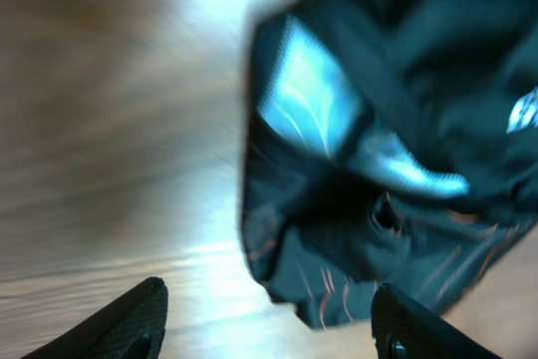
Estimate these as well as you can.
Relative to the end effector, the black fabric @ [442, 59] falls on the right.
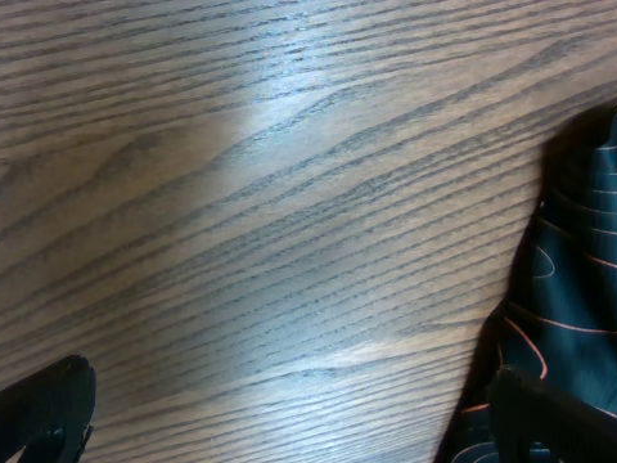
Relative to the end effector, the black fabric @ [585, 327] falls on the right.
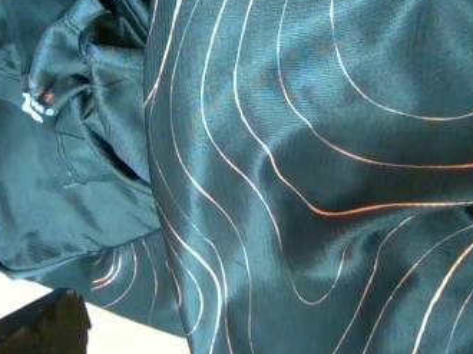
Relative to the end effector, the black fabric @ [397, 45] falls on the right.
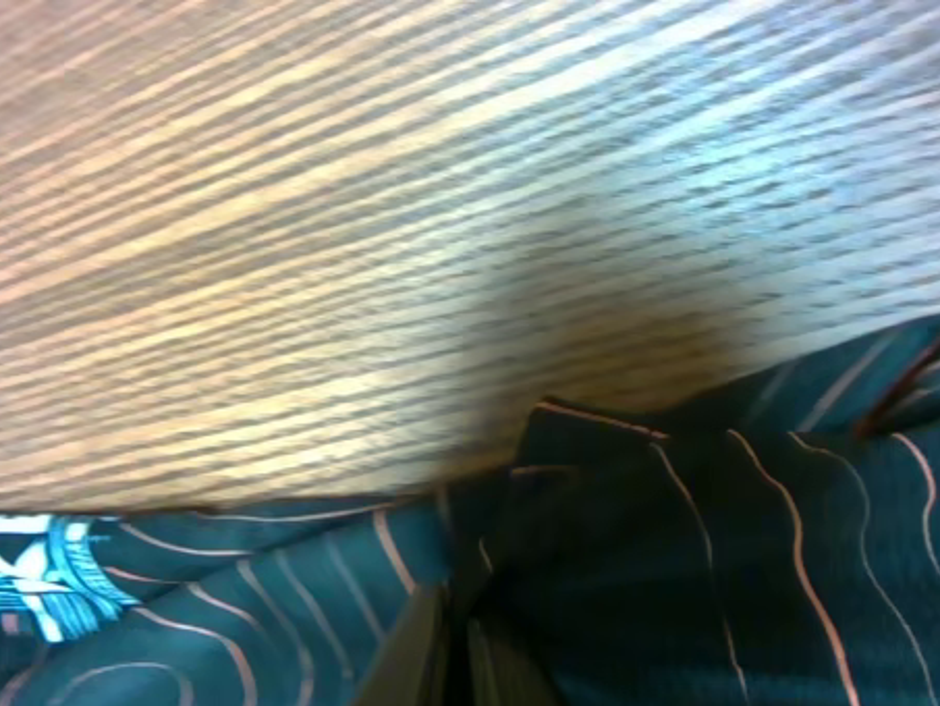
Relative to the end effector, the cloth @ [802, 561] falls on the right.
